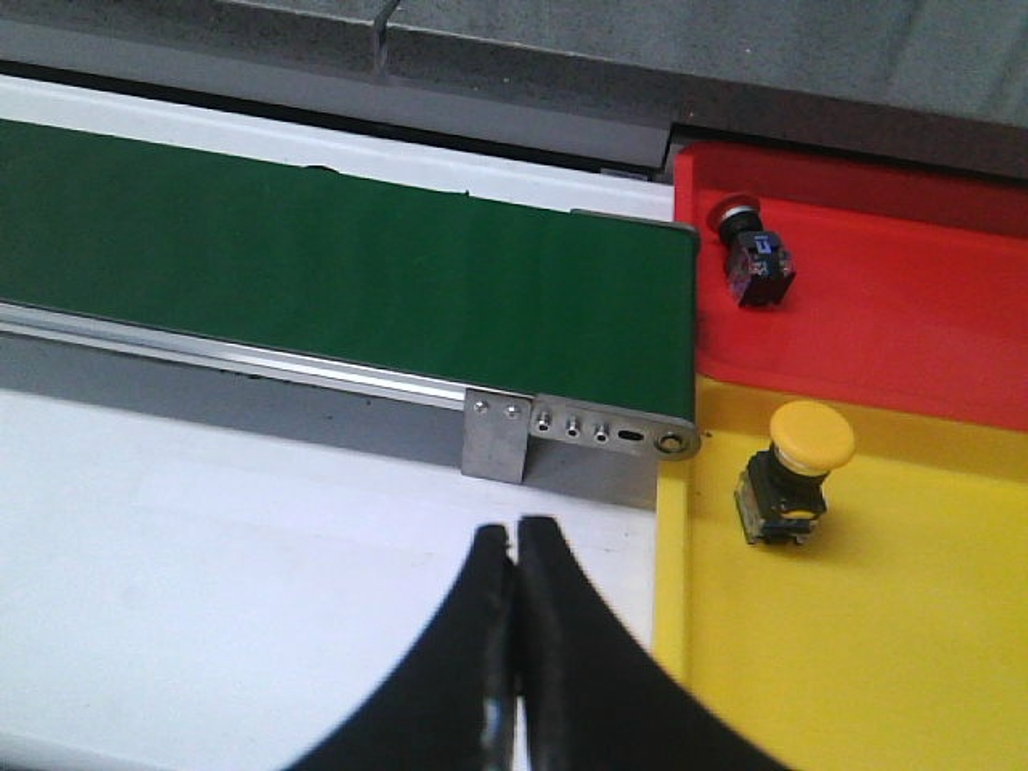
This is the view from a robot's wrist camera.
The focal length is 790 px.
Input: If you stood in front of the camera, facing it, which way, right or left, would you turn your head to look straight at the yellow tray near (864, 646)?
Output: left
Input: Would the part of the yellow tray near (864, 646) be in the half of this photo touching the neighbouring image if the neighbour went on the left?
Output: no
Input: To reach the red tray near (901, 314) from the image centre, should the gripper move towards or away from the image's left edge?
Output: away from
